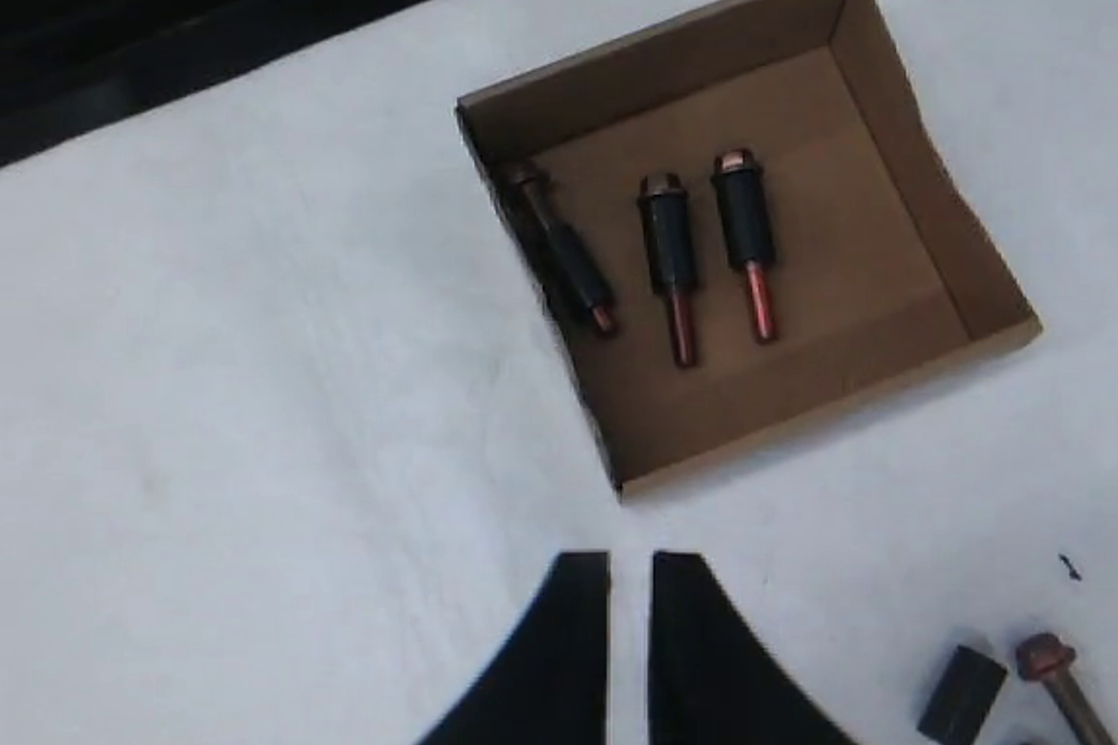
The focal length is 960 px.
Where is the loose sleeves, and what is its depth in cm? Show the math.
Location: (961, 699)
Endpoints: (940, 743), (984, 655)
Size in the image = √((984 − 940)² + (743 − 655)²) = 98 px
Physical size ≈ 3.2 cm
Depth = focal length × physical size ÷ size in the image = 960 × 3.2 ÷ 98 = 31.3 cm
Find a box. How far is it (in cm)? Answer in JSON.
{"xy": [817, 419], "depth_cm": 31.7}
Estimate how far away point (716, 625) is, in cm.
9.5
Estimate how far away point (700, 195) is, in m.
0.370
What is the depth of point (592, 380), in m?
0.355
